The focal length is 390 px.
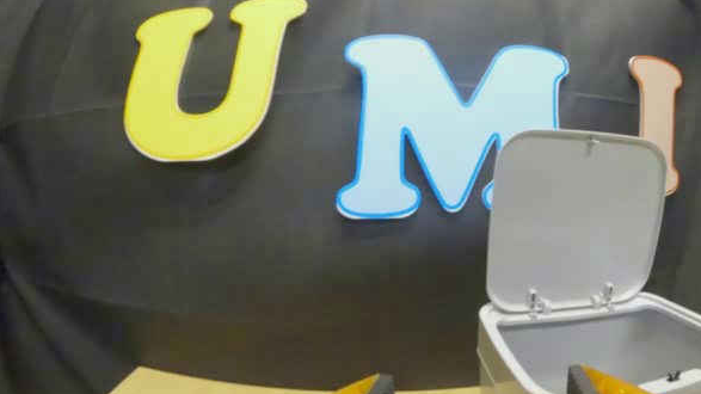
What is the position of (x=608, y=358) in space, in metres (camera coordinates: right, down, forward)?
(0.281, 0.216, 0.327)

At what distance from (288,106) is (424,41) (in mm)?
265

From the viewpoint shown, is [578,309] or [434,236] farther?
[434,236]

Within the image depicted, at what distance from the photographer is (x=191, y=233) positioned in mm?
638

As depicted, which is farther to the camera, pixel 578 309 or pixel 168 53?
pixel 168 53

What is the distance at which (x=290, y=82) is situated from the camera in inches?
24.65

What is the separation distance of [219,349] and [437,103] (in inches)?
24.98

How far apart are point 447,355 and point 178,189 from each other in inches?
22.89

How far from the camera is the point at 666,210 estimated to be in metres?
0.59

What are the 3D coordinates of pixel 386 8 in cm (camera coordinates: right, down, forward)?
(3.9, -38.4, 61.7)

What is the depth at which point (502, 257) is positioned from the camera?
0.35 m

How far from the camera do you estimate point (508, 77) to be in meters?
0.60

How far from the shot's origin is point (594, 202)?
333mm

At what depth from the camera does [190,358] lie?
2.128 ft

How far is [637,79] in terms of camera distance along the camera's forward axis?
0.59 metres

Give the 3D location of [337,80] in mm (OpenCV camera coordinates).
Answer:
(-32, -220, 622)

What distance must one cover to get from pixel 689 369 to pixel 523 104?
1.763ft

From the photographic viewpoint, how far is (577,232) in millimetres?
340

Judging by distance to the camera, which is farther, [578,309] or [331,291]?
[331,291]

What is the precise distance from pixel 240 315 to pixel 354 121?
0.42 m

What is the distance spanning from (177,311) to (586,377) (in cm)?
70.3
